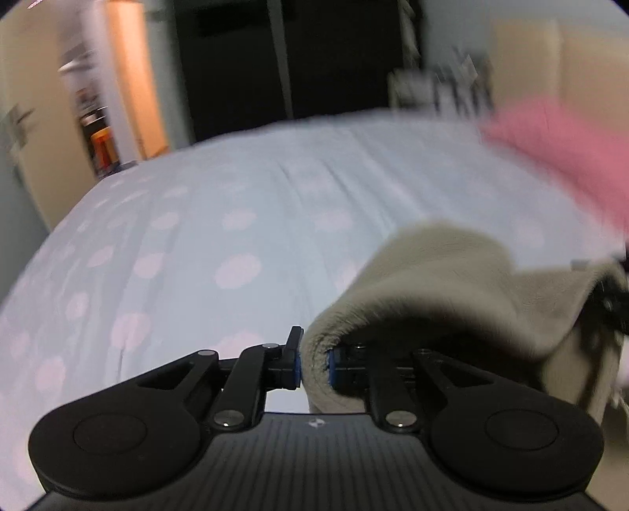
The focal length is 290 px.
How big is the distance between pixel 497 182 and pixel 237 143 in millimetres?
871

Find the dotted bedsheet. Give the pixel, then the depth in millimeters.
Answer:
(236,220), 551 millimeters

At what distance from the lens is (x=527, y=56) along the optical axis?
2.730 ft

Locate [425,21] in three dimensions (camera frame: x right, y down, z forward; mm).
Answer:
(867, -1924, 1666)

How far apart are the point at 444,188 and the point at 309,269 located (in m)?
0.367

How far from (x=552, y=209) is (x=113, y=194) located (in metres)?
1.300

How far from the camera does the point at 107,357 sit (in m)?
0.310

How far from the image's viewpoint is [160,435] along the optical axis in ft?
0.159

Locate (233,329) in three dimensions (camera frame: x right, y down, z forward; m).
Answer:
(-0.108, 0.093, 0.344)

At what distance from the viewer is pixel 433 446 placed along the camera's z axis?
49 millimetres

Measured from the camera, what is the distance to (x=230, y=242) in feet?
1.629

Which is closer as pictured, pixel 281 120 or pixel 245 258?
pixel 245 258

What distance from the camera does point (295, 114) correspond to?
2061 millimetres

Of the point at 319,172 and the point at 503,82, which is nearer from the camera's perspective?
the point at 319,172

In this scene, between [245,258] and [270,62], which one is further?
[270,62]

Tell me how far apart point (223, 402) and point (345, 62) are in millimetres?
2356

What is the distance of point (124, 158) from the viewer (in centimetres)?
311.3

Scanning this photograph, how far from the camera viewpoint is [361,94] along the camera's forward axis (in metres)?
2.013
